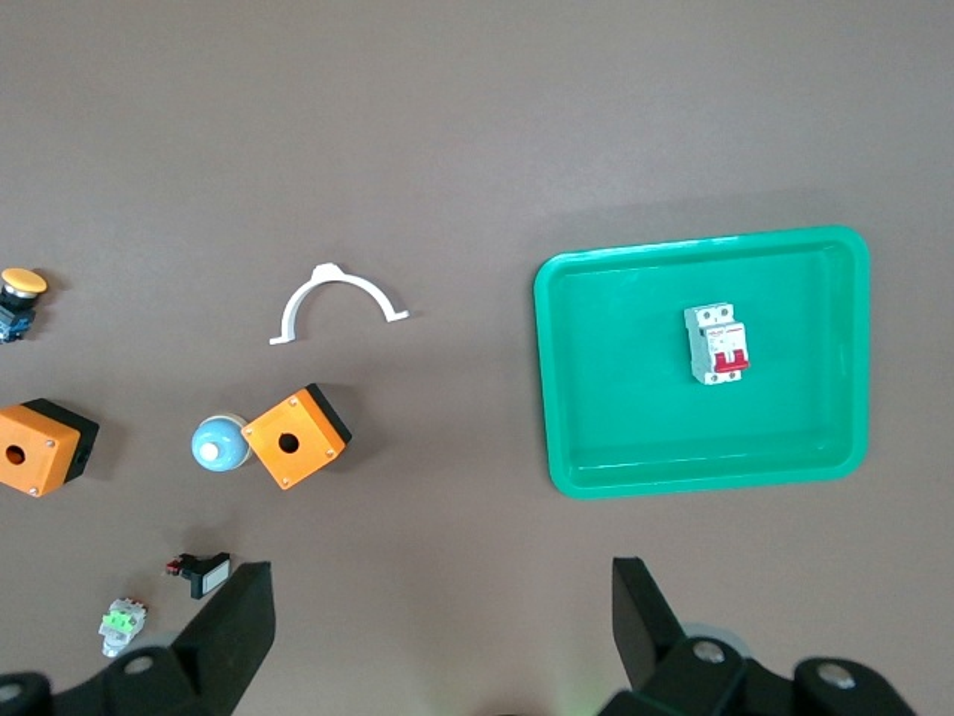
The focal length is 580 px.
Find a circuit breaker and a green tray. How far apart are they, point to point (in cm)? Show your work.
Circuit breaker: at (714, 342), depth ~ 54.3 cm
Green tray: at (576, 431), depth ~ 63.4 cm
Offset in the image plane ~ 15.0 cm
Depth offset = 63.4 - 54.3 = 9.1 cm
Total distance = sqrt(offset in the image plane**2 + depth offset**2) = sqrt(15.0**2 + 9.1**2) = 17.5 cm
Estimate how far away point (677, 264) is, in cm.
59.6
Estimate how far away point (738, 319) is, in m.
0.603
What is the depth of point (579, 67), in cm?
56.9
